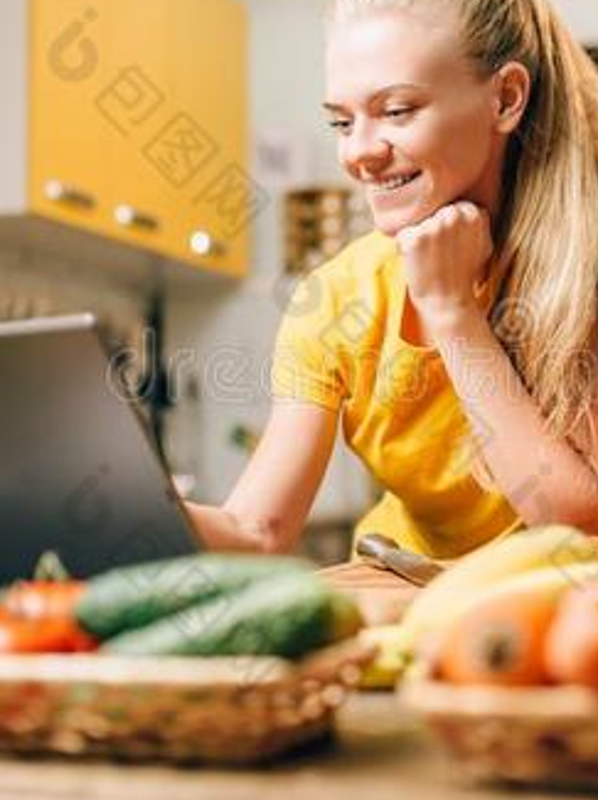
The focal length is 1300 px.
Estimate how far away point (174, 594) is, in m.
0.67
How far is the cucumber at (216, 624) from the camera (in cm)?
64.1
